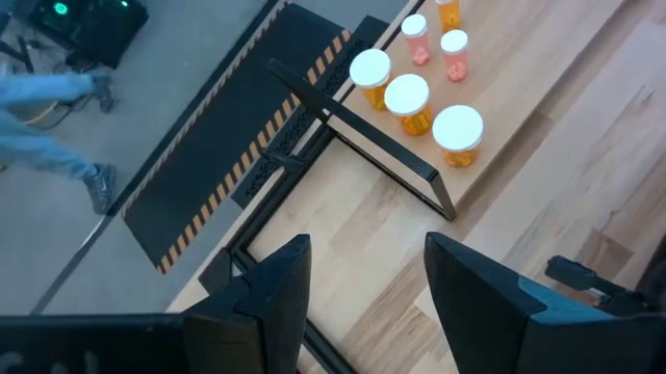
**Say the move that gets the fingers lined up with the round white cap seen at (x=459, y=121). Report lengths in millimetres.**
104 mm to the right, 9 mm up

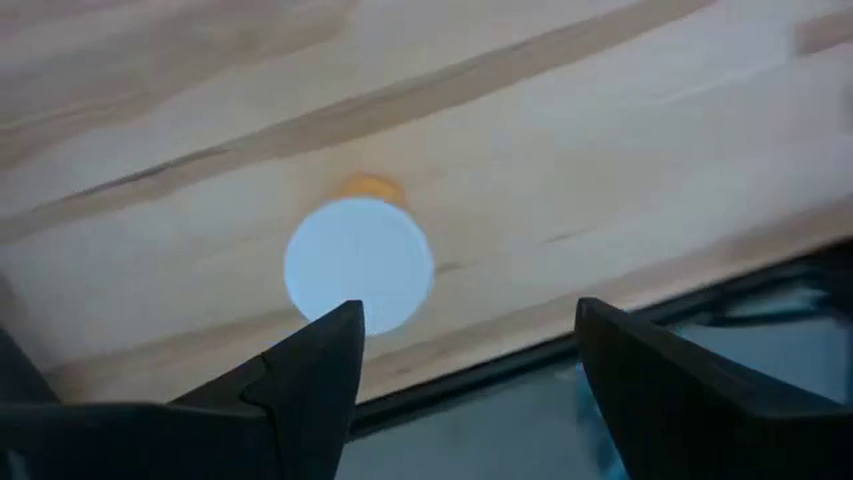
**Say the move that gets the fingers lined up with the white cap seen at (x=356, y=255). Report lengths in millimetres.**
32 mm to the left, 8 mm up

